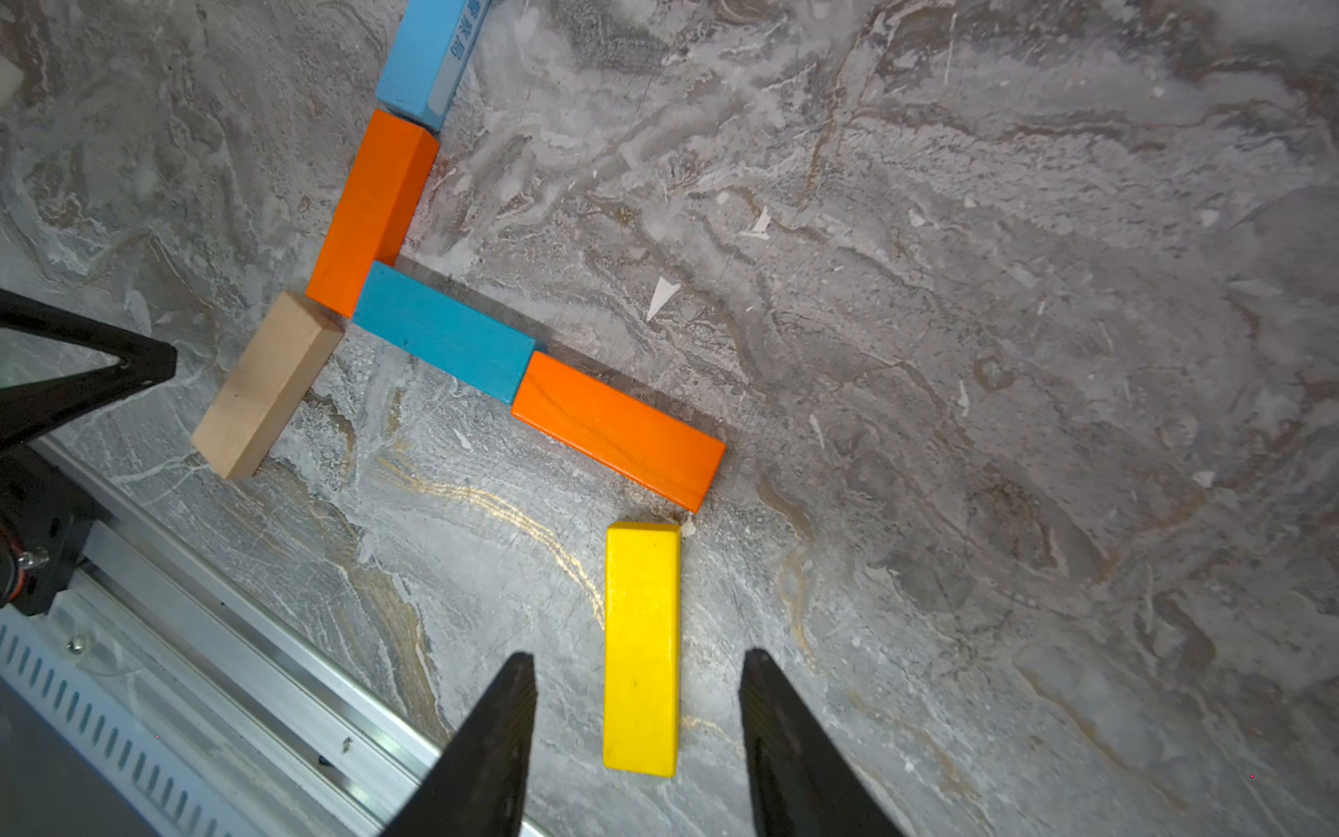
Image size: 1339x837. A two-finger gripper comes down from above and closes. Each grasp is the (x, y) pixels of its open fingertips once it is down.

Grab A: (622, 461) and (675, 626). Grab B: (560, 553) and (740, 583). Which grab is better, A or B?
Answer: B

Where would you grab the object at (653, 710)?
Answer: [[588, 632], [705, 643]]

